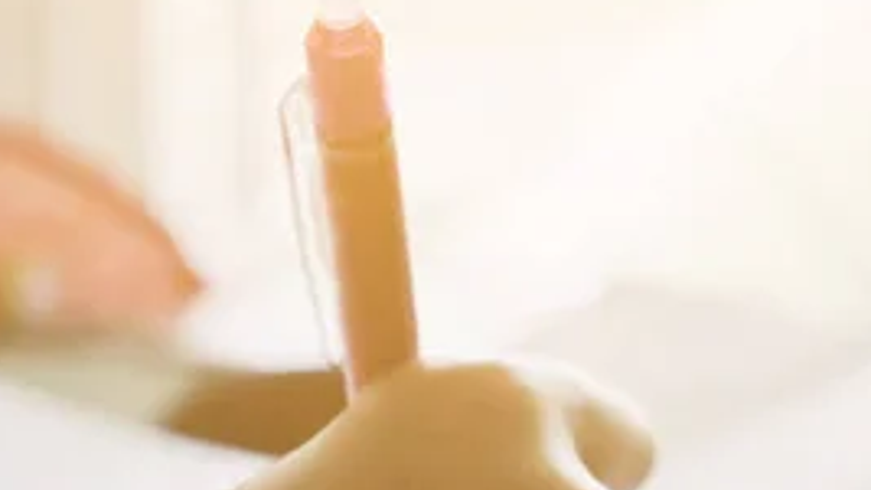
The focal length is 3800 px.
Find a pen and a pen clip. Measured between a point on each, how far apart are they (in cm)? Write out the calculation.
Pen: at (360, 187), depth: about 51.5 cm
Pen clip: at (311, 213), depth: about 55.2 cm
Difference across the image: about 0.6 cm
Depth difference = 55.2 - 51.5 = 3.7 cm
Total distance = sqrt(difference across the image^2 + depth difference^2) = sqrt(0.6^2 + 3.7^2) = 3.7 cm
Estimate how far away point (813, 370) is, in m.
0.799
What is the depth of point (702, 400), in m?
0.804
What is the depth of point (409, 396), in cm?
51.2
